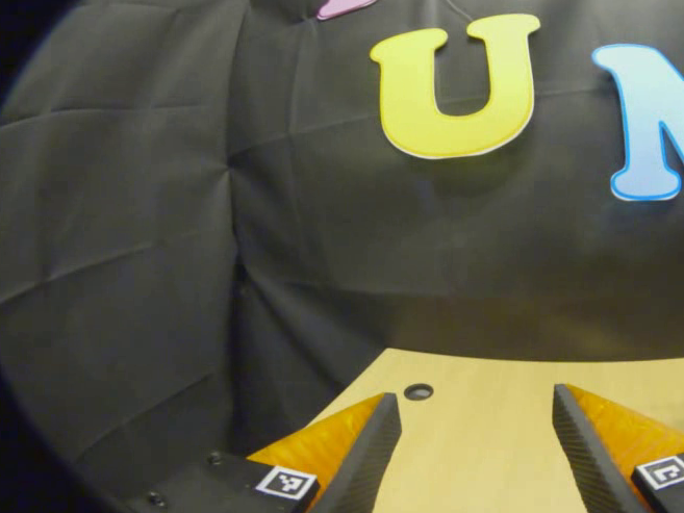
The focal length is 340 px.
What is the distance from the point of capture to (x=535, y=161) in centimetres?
46.8

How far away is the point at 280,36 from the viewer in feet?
2.519

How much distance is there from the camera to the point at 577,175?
16.92 inches

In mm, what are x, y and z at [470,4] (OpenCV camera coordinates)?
(189, -583, 459)

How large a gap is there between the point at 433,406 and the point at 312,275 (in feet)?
1.449

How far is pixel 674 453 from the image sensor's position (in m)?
0.044

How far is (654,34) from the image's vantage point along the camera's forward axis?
0.258 meters

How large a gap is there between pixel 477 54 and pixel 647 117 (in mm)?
339

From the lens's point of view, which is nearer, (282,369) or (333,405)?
(333,405)

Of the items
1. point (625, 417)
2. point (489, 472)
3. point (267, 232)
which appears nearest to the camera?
point (625, 417)

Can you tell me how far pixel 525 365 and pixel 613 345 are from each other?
7.50 inches

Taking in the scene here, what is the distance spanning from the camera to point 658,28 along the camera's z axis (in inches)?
9.72

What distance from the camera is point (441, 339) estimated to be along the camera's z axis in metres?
0.664

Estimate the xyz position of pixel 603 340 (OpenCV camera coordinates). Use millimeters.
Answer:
(468, 191, 460)

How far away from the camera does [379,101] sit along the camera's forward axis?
2.009ft

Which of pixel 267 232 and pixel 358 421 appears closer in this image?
pixel 358 421

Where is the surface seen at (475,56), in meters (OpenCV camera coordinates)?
(0.209, -0.430, 0.486)

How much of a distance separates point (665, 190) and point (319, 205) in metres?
0.698

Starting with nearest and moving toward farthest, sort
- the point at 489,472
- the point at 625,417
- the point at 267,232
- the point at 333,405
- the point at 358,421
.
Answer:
the point at 625,417 < the point at 358,421 < the point at 489,472 < the point at 333,405 < the point at 267,232

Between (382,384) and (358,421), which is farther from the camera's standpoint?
(382,384)

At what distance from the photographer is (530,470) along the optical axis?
0.315 meters

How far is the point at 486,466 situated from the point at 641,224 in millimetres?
511

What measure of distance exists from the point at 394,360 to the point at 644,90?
2.660 feet
